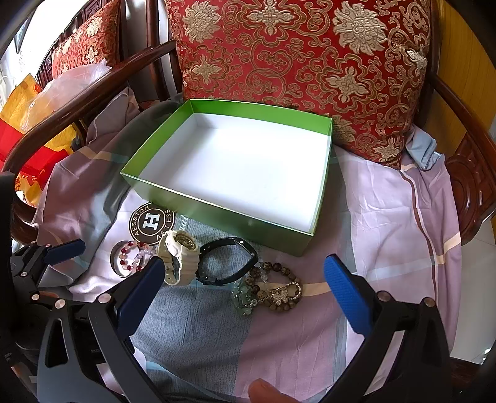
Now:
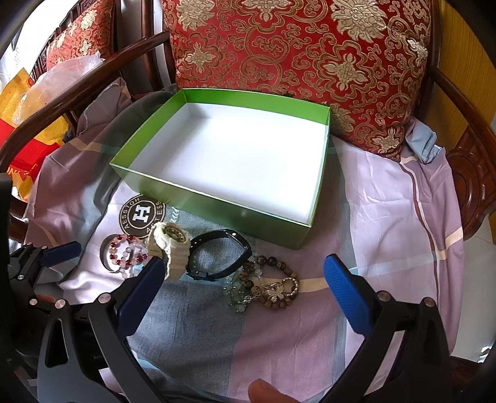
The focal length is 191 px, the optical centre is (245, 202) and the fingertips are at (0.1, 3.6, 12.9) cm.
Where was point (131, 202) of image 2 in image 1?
[140, 210]
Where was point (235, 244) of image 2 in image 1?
[242, 251]
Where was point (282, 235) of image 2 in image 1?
[286, 242]
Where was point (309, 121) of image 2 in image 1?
[312, 132]
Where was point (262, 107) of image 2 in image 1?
[267, 119]
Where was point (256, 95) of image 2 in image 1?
[261, 106]
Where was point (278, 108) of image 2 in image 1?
[283, 120]
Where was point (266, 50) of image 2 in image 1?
[271, 63]
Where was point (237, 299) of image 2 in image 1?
[244, 303]
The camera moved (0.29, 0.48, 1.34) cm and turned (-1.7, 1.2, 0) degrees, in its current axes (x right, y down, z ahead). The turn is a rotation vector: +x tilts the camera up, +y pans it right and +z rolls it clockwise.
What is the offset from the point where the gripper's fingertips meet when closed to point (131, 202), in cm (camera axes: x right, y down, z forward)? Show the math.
Same point in image 1: (140, 210)
Lens distortion: too large to triangulate
Depth by eye ≈ 26.3 cm
Right of the camera ≈ -18.1 cm
Down from the camera ≈ 0.1 cm
Offset = (right, down, depth) − fingertips = (-18.1, 0.1, 26.3) − (0.1, 3.6, 12.9) = (-18.2, -3.5, 13.4) cm
Between the fingers? no
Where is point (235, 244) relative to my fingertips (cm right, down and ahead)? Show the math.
Same point in image 1: (242, 251)
Lens distortion: small
Corrected for the turn = (242, 251) rotated by (1.7, -1.2, 0) degrees = (238, 245)
Parallax in x = 238 − 235 = 3 px, too small to triangulate
Depth by eye ≈ 22.3 cm
Right of the camera ≈ -1.2 cm
Down from the camera ≈ 5.1 cm
Offset = (right, down, depth) − fingertips = (-1.2, 5.1, 22.3) − (0.1, 3.6, 12.9) = (-1.3, 1.5, 9.4) cm
Between the fingers? no
